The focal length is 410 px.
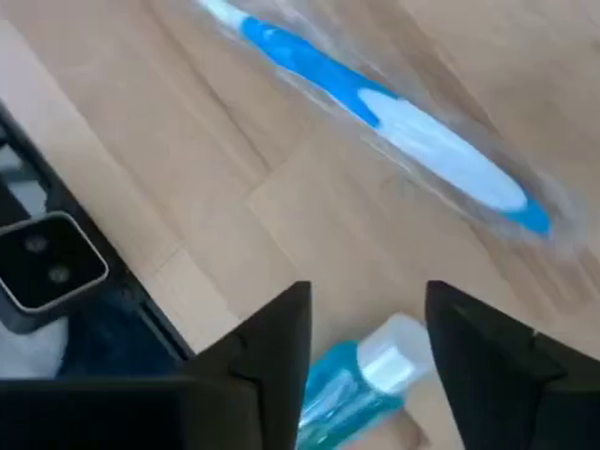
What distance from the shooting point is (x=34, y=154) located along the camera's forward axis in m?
0.232

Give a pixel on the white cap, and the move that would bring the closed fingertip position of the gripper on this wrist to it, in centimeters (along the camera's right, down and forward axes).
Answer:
(396,344), offset (2.1, 2.9, 5.1)

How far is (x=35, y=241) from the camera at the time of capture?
0.201m

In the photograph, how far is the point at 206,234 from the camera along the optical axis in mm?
190

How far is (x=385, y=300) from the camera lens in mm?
156

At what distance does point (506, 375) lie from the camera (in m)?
0.064

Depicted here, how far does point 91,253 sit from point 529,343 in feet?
0.683

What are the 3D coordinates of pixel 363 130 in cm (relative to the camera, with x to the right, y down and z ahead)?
(2.2, -3.2, 13.7)

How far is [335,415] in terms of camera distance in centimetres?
18.6

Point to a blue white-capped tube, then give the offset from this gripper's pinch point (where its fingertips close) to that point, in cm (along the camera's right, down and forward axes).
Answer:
(358, 374), offset (0.7, 4.6, 6.4)

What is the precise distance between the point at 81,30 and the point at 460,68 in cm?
16.2

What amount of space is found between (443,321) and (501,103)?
0.068 metres

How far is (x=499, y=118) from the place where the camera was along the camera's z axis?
115 mm

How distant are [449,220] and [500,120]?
1.40 inches

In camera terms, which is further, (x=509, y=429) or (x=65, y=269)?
(x=65, y=269)

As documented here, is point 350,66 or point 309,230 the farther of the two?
point 309,230

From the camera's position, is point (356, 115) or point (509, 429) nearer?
point (509, 429)

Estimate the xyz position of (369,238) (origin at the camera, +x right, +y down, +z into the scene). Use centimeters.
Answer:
(2.6, 0.5, 15.0)

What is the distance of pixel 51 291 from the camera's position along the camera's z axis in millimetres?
194

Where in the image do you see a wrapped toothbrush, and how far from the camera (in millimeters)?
(390,119), 128 millimeters
